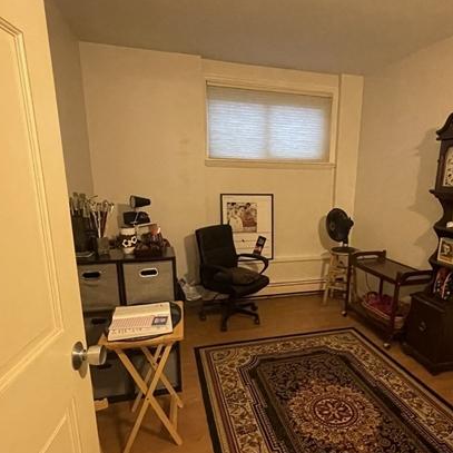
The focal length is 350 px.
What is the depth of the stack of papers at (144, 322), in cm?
176.4
